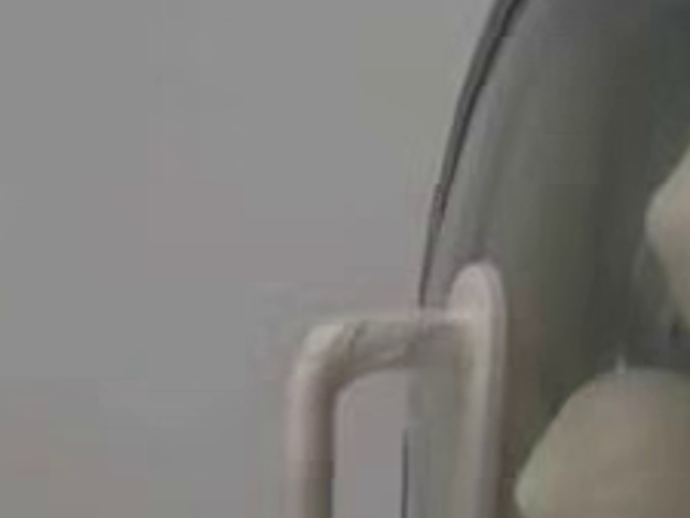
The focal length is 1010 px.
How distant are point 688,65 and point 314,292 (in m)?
0.287

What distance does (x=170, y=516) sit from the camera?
0.520m

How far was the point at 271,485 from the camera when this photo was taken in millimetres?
534

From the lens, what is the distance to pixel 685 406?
320 mm

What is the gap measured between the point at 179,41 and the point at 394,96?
0.117 meters

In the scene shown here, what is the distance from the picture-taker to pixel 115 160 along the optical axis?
522 millimetres

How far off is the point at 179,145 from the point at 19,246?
99 millimetres

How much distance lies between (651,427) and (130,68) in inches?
12.86

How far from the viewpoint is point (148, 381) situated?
521mm

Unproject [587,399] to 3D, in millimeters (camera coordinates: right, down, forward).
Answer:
(74, 45, 330)

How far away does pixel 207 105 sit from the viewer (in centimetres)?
53.4

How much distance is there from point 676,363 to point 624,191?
0.182 feet

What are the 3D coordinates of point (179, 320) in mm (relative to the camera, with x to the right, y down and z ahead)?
(-88, 32, 526)

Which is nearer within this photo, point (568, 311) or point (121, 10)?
point (568, 311)

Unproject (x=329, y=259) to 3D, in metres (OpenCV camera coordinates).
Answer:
(-0.010, 0.001, 0.547)

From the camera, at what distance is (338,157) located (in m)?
0.550

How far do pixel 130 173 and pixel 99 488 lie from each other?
167 mm

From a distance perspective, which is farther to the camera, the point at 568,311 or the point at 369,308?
the point at 369,308

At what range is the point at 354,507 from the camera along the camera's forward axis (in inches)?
21.66

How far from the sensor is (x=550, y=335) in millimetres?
356
